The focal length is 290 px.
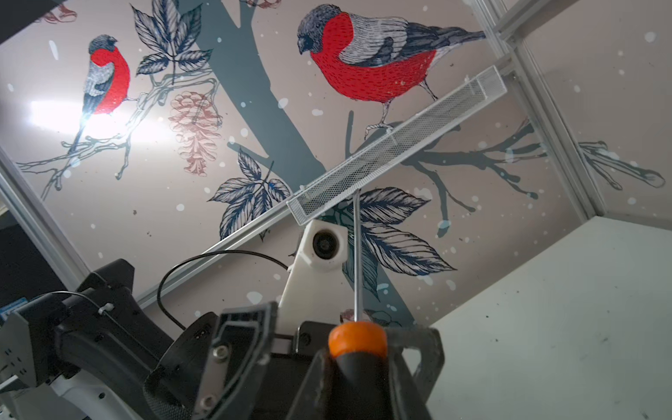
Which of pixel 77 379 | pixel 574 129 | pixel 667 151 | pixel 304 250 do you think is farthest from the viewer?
pixel 574 129

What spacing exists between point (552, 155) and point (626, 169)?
13.4 cm

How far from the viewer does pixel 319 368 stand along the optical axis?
3.21 inches

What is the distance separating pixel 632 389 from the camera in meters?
0.299

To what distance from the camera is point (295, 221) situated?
0.671 metres

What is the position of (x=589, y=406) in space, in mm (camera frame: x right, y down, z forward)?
(284, 206, 313)

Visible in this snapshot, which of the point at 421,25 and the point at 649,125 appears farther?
the point at 421,25

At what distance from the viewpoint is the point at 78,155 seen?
26.58 inches

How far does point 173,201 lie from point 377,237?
457mm

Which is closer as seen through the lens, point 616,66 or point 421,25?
point 616,66

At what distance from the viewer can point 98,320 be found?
0.991 feet

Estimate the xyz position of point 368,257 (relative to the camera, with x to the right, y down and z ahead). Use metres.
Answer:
(0.077, 0.100, 0.672)

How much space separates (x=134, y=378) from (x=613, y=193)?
2.646ft

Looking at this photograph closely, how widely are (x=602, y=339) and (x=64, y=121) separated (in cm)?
102.9

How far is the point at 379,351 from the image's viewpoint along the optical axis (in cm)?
8.6

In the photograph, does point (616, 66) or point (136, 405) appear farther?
point (616, 66)

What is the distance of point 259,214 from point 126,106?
13.80 inches

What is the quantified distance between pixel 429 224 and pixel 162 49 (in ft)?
2.211

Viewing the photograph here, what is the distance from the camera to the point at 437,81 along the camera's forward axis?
0.614m

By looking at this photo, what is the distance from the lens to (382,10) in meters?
0.602

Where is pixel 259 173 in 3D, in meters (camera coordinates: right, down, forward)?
(-0.165, -0.077, 0.662)

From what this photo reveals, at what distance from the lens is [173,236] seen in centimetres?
68.7

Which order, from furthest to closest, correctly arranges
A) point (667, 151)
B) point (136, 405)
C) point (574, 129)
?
1. point (574, 129)
2. point (667, 151)
3. point (136, 405)
